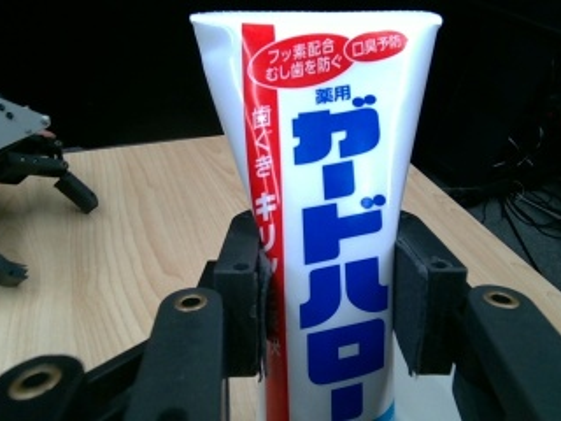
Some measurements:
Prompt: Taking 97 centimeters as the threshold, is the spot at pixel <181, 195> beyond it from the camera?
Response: No.

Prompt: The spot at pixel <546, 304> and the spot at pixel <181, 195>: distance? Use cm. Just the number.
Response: 38

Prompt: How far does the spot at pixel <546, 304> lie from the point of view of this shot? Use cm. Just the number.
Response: 36

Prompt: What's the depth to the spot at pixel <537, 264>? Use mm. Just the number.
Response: 1358

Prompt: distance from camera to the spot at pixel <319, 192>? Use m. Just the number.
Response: 0.08

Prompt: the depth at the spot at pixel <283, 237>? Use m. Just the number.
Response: 0.08

